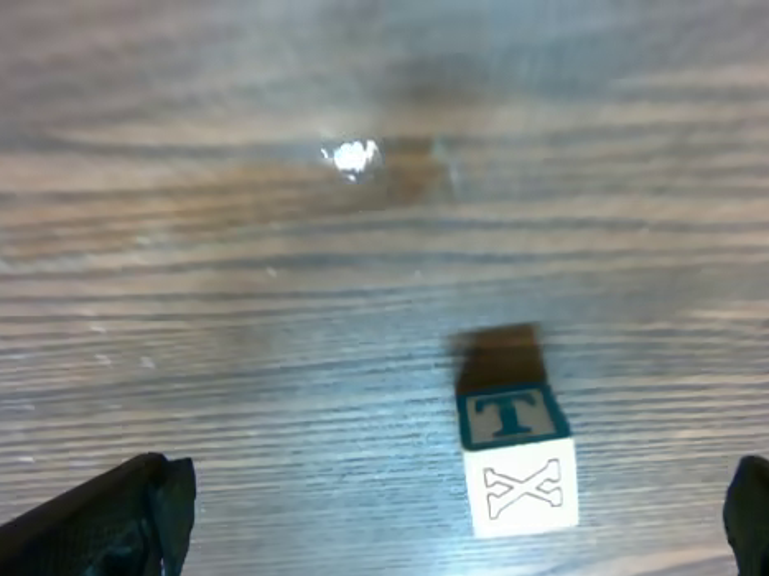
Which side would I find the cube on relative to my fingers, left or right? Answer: Right
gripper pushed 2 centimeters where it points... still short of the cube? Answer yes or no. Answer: Yes
